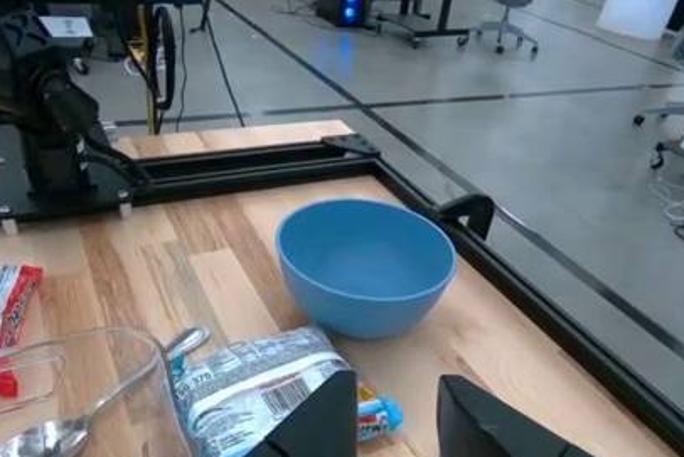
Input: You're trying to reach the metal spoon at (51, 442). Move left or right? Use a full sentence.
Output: To reach the metal spoon at (51, 442), the hand has to go left.
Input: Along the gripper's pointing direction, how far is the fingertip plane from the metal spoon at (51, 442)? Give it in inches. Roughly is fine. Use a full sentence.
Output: Measured along the approach axis, the fingertips are short of the metal spoon at (51, 442) by 8in.
